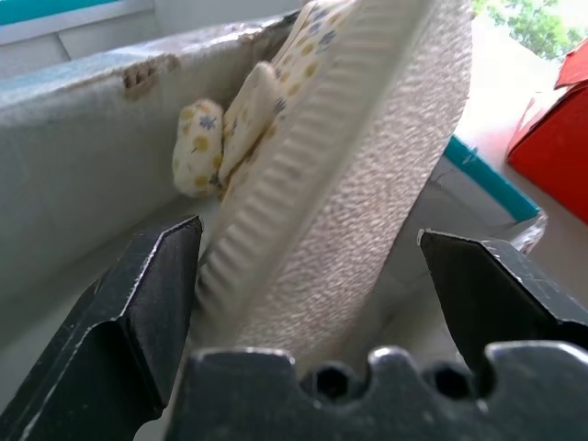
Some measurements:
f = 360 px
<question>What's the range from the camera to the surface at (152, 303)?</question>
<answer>2.6 inches</answer>
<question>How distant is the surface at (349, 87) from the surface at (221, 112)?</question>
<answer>2.4 inches</answer>
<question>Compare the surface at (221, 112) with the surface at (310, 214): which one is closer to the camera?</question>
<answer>The surface at (310, 214)</answer>
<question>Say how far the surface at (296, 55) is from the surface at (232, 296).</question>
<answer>2.9 inches</answer>
